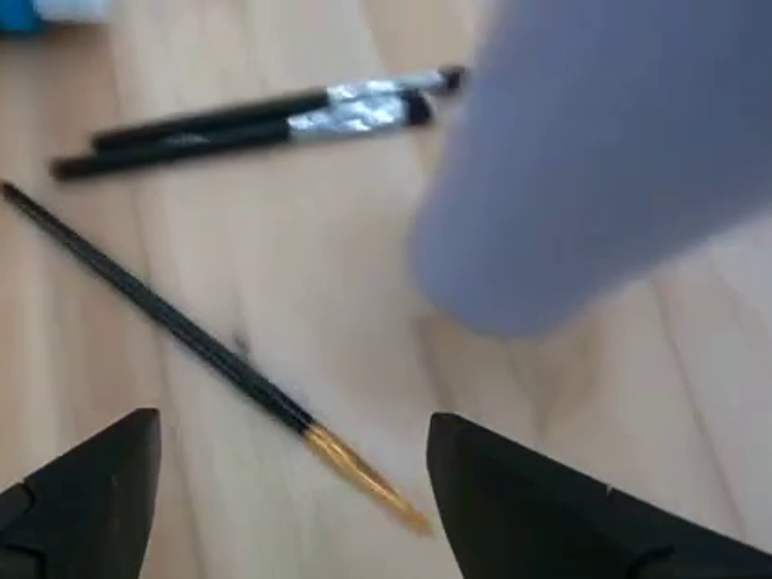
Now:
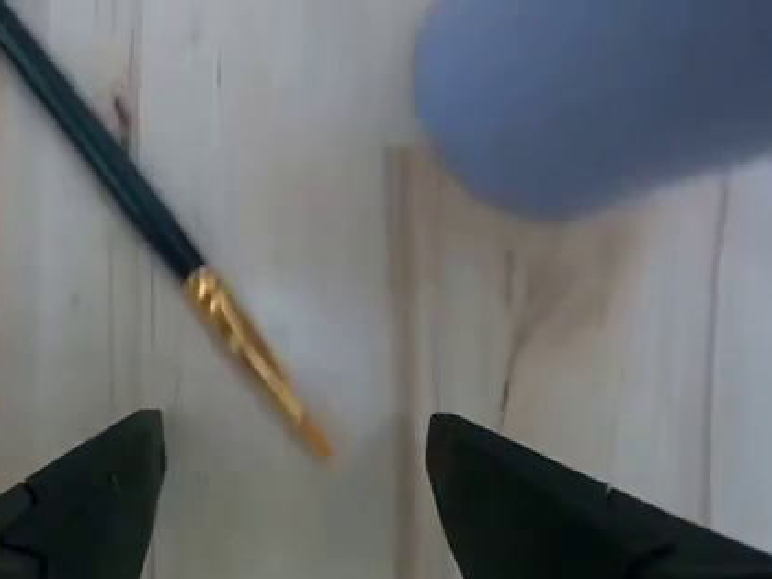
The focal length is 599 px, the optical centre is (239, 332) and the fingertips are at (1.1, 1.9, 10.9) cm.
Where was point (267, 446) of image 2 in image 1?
[388, 533]
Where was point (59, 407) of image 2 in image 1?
[248, 546]
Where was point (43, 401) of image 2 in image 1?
[237, 544]
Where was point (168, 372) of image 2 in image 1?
[309, 497]
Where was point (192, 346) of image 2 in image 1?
[319, 476]
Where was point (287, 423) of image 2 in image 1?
[397, 514]
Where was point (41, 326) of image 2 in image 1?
[222, 487]
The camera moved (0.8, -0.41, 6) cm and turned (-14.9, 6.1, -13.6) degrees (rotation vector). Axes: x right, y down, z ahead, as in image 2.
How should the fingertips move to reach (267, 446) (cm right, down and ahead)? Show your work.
Match in image 1: (388, 533)
Lens distortion: small
Without the rotation = (388, 533) rotated by (14.9, -6.1, 13.6) degrees = (286, 389)
Shift in y = 389 - 446 = -57 px
Pixels from centre = 389 - 332 = 57 px
Depth = (focal length · move down - pixels from centre · move ahead) / shift = (599 · (-0.41) - 57 · 6) / (-57) = (-245.59 - 342) / (-57) = -587.59 / (-57) = 10.3 cm
Right of the camera = (x - centre x) · depth / focal length = (267 - 239) · 10.3 / 599 = 0.5 cm
Down from the camera = (y - centre y) · depth / focal length = (446 - 332) · 10.3 / 599 = 2.0 cm
From the fingertips = (right, down, depth) - fingertips = (0.5, 2.0, 10.3) - (1.1, 1.9, 10.9) = (-0.6, 0.1, -0.6) cm
Would closing now pinch that exact spot? yes
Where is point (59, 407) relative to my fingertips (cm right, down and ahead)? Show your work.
Match in image 1: (248, 546)
Lens distortion: small
Without the rotation = (248, 546) rotated by (14.9, -6.1, 13.6) degrees = (155, 373)
Shift in x = 155 - 59 = 96 px
Pixels from centre = 155 - 239 = -84 px
Depth = (focal length · move right - pixels from centre · move ahead) / shift = (599 · 0.8 - (-84) · 6) / 96 = (479.2 - (-504)) / 96 = 983.2 / 96 = 10.2 cm
Right of the camera = (x - centre x) · depth / focal length = (59 - 239) · 10.2 / 599 = -3.1 cm
Down from the camera = (y - centre y) · depth / focal length = (407 - 332) · 10.2 / 599 = 1.3 cm
From the fingertips = (right, down, depth) - fingertips = (-3.1, 1.3, 10.2) - (1.1, 1.9, 10.9) = (-4.2, -0.6, -0.7) cm
Would closing now pinch that exact spot? maybe
